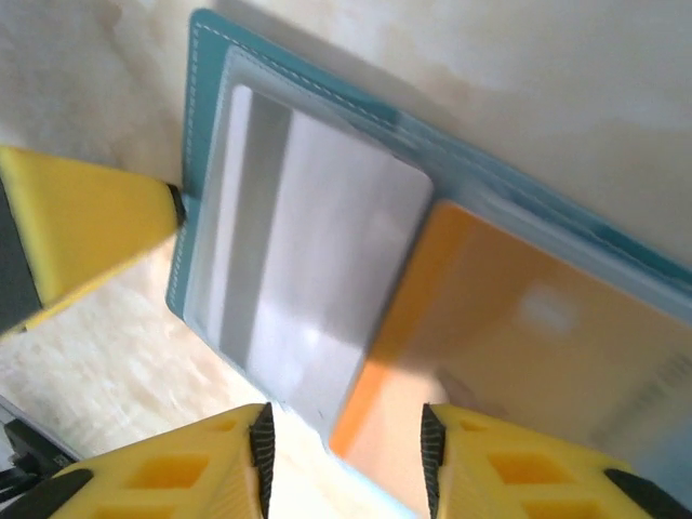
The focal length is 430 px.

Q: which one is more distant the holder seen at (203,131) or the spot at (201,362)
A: the spot at (201,362)
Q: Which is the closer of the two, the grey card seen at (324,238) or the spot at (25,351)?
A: The grey card seen at (324,238).
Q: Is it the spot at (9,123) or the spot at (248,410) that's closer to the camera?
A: Pretty sure it's the spot at (248,410).
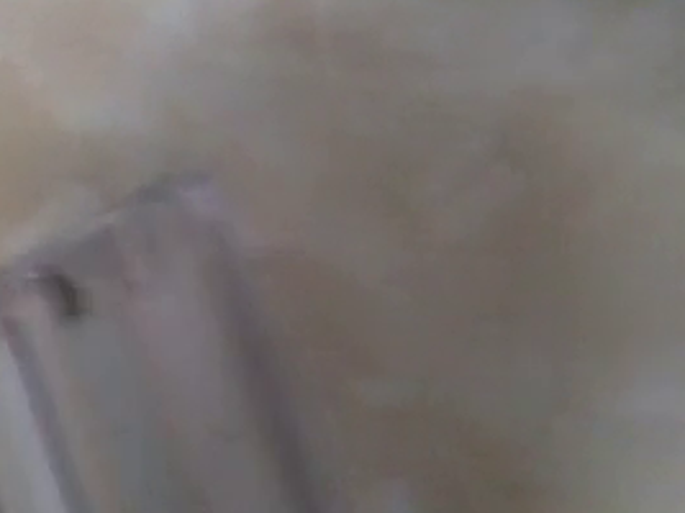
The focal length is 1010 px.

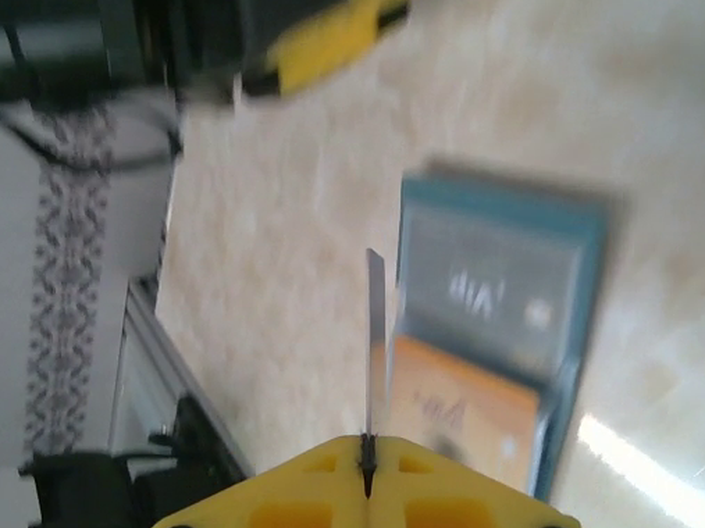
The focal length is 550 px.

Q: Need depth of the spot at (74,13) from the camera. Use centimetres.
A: 17.6 cm.
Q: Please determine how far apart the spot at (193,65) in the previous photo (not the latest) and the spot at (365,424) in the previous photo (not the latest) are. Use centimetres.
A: Approximately 7.3 cm.
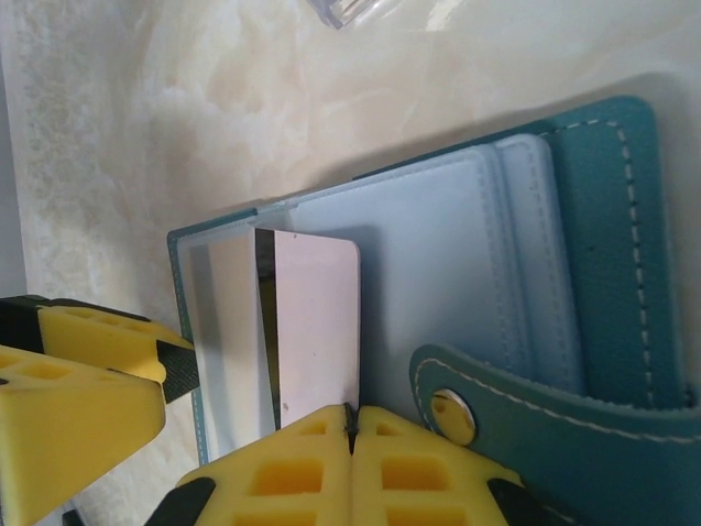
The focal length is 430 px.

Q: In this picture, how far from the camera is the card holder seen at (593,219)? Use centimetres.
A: Somewhere near 6.3 cm.
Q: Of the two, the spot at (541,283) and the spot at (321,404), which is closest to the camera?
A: The spot at (541,283) sits closer.
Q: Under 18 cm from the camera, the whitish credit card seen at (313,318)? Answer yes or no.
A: Yes.
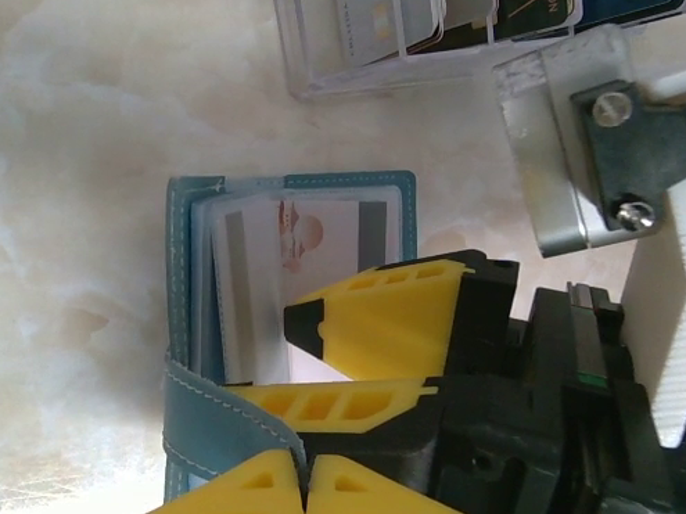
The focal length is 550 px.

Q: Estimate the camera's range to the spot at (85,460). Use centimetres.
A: About 17.6 cm.
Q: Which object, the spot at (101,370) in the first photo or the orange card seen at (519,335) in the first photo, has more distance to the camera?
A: That's the spot at (101,370) in the first photo.
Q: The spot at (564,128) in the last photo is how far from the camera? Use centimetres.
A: That's 10.1 cm.
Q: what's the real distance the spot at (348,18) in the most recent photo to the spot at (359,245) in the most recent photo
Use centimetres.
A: The distance is about 8.5 cm.
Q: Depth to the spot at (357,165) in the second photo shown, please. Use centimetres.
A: About 17.8 cm.
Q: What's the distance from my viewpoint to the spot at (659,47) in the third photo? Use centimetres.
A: I'd say 18.3 cm.
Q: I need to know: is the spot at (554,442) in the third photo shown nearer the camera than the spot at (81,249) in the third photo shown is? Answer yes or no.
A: Yes.
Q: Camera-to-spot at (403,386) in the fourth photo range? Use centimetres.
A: Its depth is about 8.9 cm.
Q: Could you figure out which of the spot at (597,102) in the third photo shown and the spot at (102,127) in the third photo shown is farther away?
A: The spot at (102,127) in the third photo shown, I'd say.
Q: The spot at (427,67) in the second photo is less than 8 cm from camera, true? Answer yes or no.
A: No.
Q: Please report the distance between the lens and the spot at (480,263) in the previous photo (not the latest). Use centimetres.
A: Around 7.2 cm.
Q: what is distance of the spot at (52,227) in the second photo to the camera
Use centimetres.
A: 19.6 cm from the camera.
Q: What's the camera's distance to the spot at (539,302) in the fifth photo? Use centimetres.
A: The depth is 14.6 cm.
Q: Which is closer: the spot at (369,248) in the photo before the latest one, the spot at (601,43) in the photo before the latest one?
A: Going with the spot at (601,43) in the photo before the latest one.
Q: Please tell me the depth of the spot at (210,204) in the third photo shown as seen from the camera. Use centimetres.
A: It's roughly 48.3 cm from the lens.
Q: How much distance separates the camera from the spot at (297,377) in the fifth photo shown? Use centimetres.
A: Close to 21.4 cm.
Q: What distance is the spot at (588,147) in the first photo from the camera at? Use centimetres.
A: 7.5 cm from the camera.
